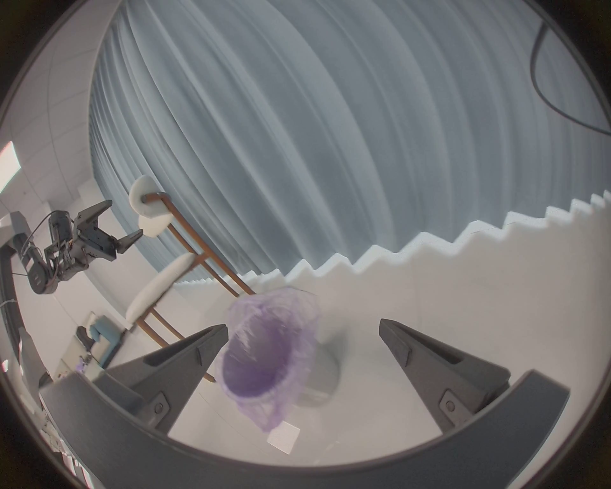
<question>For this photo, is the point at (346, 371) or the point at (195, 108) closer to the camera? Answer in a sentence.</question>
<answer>Depth-wise, of the point at (346, 371) and the point at (195, 108), the nearer is the point at (346, 371).</answer>
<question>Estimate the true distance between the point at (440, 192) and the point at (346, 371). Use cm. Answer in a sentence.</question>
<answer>From the point at (440, 192) to the point at (346, 371) it is 59 cm.</answer>
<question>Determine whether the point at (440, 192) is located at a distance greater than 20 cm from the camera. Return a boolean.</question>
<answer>true</answer>
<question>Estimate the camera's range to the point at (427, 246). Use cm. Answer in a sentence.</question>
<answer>The point at (427, 246) sits 56 cm from the camera.</answer>
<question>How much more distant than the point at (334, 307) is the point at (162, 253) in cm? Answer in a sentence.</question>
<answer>The depth of the point at (162, 253) minus the depth of the point at (334, 307) comes out to 112 cm.</answer>
